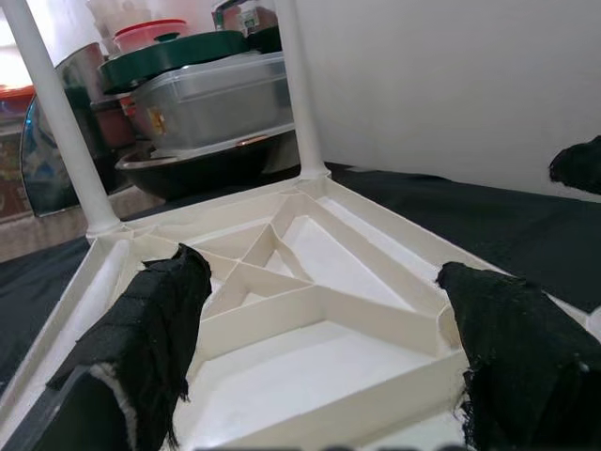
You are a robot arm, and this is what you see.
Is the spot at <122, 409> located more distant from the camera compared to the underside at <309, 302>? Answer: No.
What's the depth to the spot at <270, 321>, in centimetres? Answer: Roughly 25.3 centimetres.
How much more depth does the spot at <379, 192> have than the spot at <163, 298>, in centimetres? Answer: Roughly 49.1 centimetres.
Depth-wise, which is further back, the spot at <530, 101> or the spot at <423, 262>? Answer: The spot at <530, 101>.
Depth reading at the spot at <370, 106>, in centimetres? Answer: Roughly 66.2 centimetres.
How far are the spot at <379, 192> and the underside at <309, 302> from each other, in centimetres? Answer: Roughly 34.1 centimetres.
